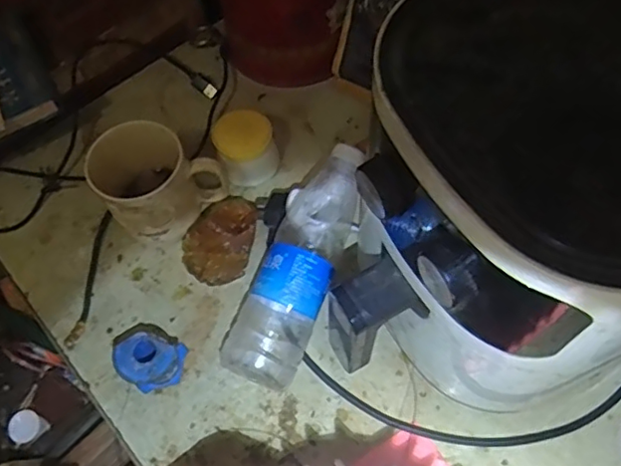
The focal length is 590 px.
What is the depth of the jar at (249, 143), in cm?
58.5
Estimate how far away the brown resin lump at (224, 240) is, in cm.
53.7
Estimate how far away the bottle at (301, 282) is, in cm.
51.5
